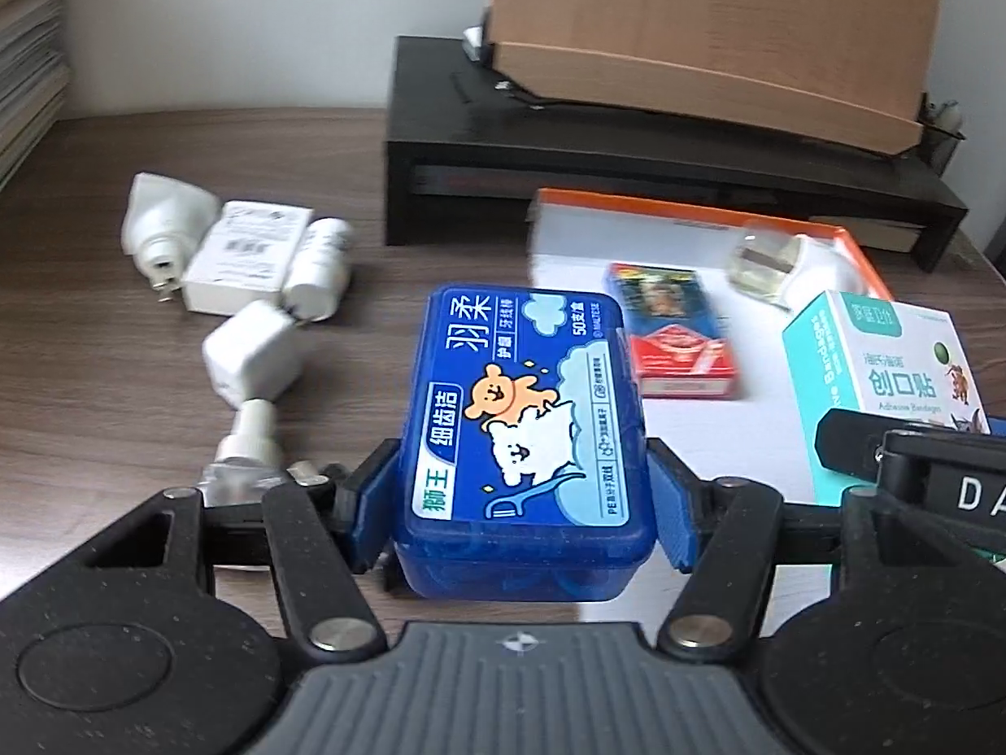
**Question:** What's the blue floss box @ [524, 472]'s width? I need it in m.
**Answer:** I'd say 0.055 m.

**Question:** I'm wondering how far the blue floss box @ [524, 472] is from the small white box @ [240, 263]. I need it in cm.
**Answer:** Approximately 24.6 cm.

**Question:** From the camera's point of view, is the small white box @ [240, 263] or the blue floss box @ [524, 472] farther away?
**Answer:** That would be the small white box.

